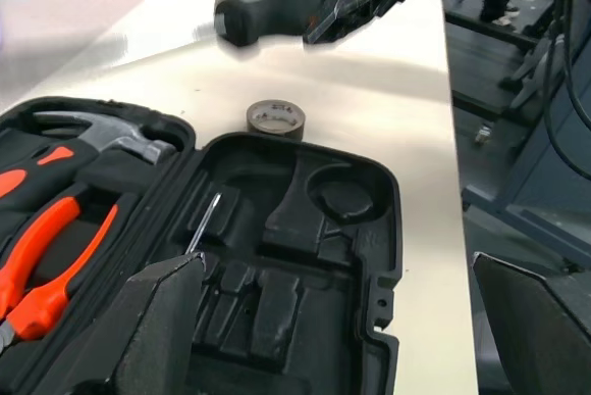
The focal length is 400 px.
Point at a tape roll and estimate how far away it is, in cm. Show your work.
Location: (279, 117)
Edge pixels: (247, 112), (304, 123)
Span in pixels = sqrt((304 - 247)^2 + (123 - 112)^2) = 58 px
Real span: about 5.0 cm
Depth = focal length * real span / span in pixels = 400 * 5.0 / 58 = 34.5 cm
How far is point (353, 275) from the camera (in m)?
0.24
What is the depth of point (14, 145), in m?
0.27
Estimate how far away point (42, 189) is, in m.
0.24
